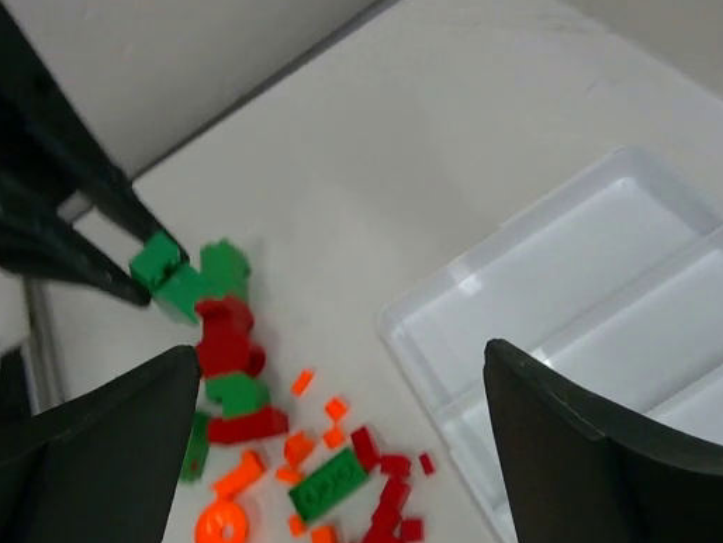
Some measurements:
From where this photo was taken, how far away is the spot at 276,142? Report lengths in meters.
0.674 m
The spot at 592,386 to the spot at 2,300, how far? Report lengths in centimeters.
68.9 cm
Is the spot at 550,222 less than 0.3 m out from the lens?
No
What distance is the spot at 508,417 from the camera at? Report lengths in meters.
0.128 m
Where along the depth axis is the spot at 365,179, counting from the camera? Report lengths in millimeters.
600 mm
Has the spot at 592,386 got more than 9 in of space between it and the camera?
Yes
